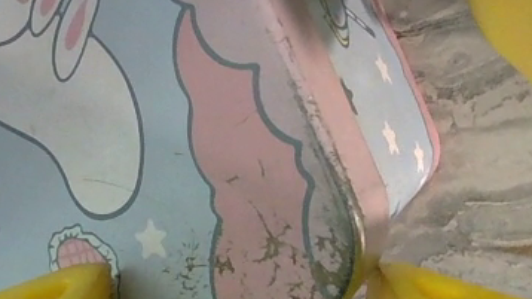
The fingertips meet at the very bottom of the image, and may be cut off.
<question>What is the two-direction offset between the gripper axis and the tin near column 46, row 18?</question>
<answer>left 3.2 cm; up 3.9 cm</answer>
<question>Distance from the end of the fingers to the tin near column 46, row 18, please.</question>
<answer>5.5 cm</answer>
